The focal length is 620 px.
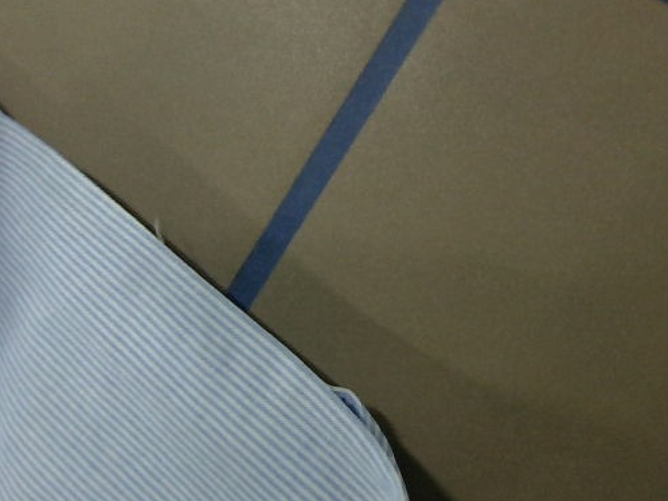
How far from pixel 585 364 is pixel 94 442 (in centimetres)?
15.5

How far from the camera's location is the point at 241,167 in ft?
0.68

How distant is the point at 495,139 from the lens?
173 mm

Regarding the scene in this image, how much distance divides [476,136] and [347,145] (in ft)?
0.13

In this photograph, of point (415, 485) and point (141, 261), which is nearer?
point (415, 485)

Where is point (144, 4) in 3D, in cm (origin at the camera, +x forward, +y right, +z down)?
(23.1, -6.9, -9.0)

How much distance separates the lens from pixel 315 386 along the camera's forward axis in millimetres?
181

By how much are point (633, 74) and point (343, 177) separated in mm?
85

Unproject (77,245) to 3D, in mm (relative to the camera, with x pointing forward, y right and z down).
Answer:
(219, -89, -2)

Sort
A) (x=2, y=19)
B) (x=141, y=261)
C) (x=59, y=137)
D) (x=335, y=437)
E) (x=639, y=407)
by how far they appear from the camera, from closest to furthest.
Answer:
1. (x=639, y=407)
2. (x=335, y=437)
3. (x=141, y=261)
4. (x=59, y=137)
5. (x=2, y=19)

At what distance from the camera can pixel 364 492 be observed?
0.564ft

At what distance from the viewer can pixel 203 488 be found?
0.19 metres

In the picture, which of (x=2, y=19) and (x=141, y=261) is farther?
(x=2, y=19)

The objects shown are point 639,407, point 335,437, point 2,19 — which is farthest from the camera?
point 2,19

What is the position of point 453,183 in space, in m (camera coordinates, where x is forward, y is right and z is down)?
(0.176, 0.034, -0.019)

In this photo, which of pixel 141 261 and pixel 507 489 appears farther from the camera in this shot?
pixel 141 261

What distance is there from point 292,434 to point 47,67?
173 mm

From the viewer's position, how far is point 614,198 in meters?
0.16

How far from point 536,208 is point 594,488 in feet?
0.24

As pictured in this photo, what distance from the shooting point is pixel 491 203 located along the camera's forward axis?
0.562ft

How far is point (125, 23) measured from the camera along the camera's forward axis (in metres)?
0.23

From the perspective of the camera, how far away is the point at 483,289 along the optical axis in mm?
169
